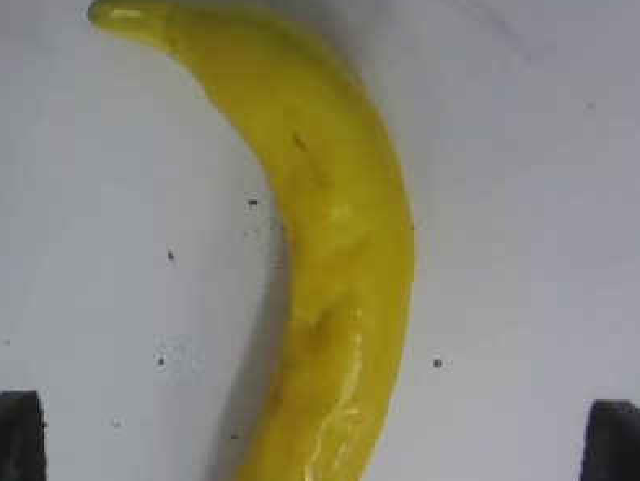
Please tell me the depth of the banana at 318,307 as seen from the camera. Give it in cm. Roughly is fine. 21 cm.
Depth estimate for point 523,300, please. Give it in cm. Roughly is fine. 24 cm.
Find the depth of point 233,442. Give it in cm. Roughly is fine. 24 cm.
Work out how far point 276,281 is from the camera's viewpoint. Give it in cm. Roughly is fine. 23 cm.
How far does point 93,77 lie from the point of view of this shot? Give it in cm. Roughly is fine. 22 cm.
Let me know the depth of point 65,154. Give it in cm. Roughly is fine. 22 cm.
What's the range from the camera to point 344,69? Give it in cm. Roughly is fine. 22 cm.
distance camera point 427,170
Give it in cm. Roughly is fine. 23 cm.
